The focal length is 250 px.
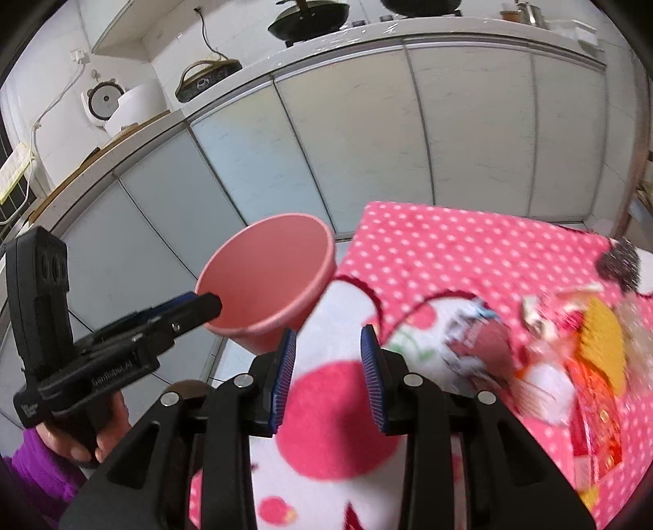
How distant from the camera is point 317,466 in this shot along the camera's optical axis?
0.498ft

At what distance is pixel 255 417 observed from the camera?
0.214 ft

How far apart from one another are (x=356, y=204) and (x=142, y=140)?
0.772 meters

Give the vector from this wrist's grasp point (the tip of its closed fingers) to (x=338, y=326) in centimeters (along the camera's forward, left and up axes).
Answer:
(10.7, -0.9, -1.9)

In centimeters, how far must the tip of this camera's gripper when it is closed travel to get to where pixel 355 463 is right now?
11.5

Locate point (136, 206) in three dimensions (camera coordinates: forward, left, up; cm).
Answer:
(55.6, 55.0, 17.7)

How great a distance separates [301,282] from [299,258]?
2.37 inches

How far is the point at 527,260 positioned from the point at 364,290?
7.23 inches

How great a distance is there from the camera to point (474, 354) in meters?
0.141

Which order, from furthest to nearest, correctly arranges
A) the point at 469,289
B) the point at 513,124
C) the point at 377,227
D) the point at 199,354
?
1. the point at 199,354
2. the point at 513,124
3. the point at 377,227
4. the point at 469,289

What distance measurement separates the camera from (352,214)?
0.932 metres

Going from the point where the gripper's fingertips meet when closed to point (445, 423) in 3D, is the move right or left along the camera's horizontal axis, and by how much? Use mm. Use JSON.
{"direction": "right", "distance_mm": 32}

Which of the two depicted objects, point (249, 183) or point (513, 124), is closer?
point (513, 124)

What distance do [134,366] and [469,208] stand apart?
3.182ft

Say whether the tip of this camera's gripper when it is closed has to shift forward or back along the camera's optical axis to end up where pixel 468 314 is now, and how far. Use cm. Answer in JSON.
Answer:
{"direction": "forward", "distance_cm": 3.8}

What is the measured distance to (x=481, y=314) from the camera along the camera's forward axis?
0.160 meters

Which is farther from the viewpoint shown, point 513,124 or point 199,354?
point 199,354

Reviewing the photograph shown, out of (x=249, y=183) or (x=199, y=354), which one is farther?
(x=249, y=183)

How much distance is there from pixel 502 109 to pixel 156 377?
1304 millimetres

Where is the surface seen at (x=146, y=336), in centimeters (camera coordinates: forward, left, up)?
(10.4, 9.5, -3.6)

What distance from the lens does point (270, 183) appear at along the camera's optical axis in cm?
88.4

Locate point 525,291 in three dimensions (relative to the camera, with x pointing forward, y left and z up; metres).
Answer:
(0.188, -0.193, -0.023)

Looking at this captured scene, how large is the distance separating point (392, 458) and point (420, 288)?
160 mm

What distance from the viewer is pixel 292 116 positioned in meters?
0.674

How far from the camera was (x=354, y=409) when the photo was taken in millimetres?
179

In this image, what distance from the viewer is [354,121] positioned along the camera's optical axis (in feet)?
2.162

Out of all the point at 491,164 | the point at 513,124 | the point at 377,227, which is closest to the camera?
the point at 377,227
